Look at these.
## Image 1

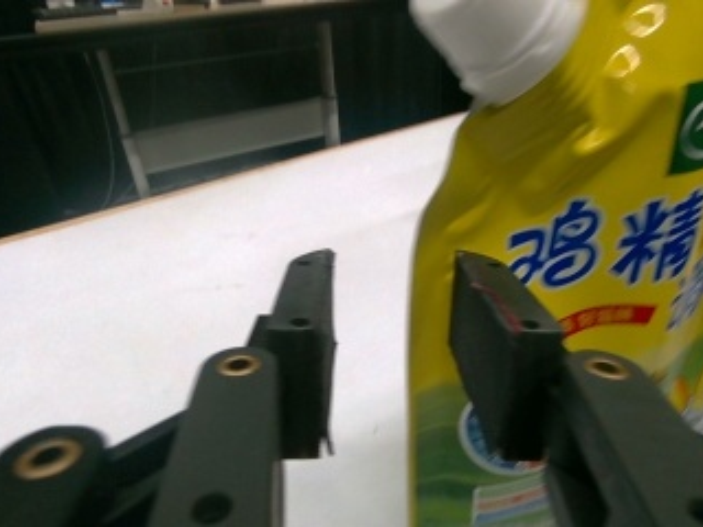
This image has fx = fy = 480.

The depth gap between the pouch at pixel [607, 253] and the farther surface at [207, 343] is 19 centimetres.
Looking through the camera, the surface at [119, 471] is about 6 centimetres away.
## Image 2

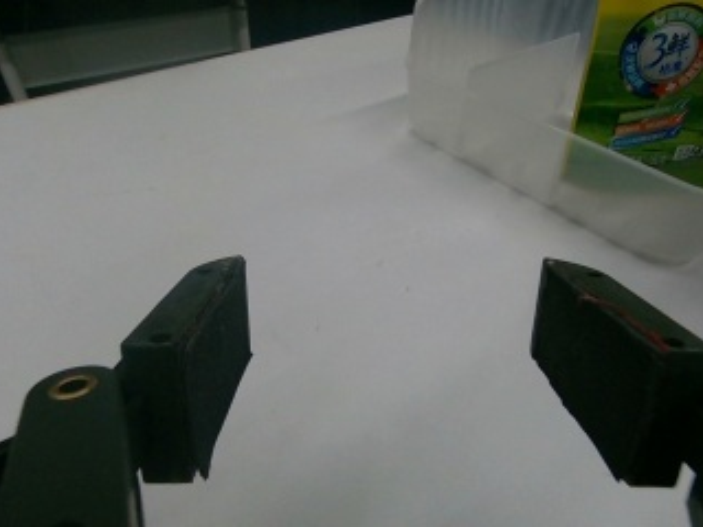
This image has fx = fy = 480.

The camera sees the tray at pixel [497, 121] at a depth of 30 centimetres.
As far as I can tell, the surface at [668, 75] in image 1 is 10 centimetres from the camera.
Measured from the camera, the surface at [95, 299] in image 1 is 33 centimetres away.
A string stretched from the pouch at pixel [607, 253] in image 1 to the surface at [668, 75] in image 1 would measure 4 centimetres.
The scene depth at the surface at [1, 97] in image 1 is 131 centimetres.
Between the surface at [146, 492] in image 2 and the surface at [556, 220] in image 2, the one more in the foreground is the surface at [146, 492] in image 2.
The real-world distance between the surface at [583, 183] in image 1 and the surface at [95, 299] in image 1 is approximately 33 centimetres.
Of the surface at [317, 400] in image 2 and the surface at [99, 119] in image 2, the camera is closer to the surface at [317, 400] in image 2.
